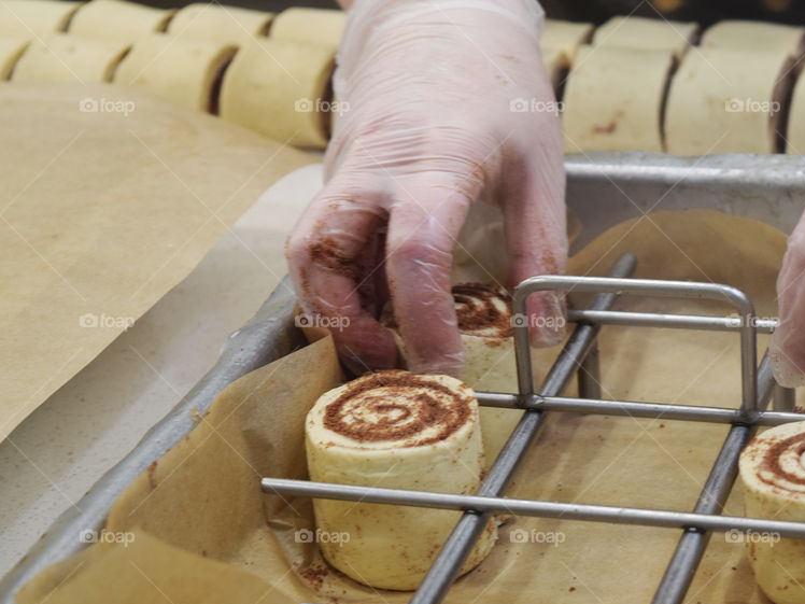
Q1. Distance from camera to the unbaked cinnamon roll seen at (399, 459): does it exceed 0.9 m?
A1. no

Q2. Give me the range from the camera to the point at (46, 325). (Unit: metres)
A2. 0.544 m

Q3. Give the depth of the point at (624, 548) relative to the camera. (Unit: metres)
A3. 0.481 m

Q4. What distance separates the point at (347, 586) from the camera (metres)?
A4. 0.480 m

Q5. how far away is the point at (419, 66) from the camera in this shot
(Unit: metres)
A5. 0.564 m

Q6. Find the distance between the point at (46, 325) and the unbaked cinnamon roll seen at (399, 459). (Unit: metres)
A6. 0.147 m

